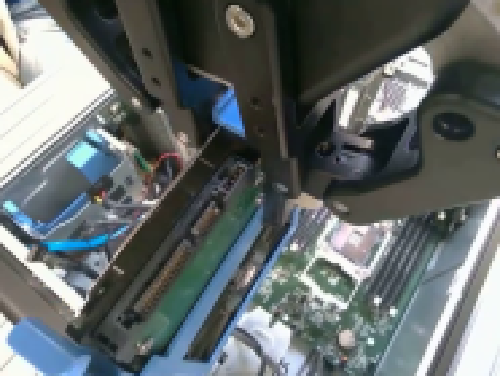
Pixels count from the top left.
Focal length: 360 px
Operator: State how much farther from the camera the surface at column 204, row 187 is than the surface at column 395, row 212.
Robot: 2.6 centimeters
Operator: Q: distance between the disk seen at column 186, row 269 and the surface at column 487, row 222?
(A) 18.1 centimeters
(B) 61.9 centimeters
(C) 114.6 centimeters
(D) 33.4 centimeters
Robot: (D)
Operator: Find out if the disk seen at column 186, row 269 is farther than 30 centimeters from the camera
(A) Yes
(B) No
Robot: (B)
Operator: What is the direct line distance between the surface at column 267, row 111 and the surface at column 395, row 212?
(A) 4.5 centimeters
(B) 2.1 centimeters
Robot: (A)
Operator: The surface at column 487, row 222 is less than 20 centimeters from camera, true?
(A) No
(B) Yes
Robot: (A)
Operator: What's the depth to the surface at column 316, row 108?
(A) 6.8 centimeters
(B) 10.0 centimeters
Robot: (B)
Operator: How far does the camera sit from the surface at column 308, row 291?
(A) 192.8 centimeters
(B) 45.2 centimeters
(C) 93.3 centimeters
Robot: (B)
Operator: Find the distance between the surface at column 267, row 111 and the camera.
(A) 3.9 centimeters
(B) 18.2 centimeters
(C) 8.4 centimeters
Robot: (C)
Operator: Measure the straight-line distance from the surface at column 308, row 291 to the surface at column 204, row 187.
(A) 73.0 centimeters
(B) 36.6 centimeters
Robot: (B)
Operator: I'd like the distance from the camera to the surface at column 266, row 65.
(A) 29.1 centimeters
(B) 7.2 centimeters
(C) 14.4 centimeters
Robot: (B)
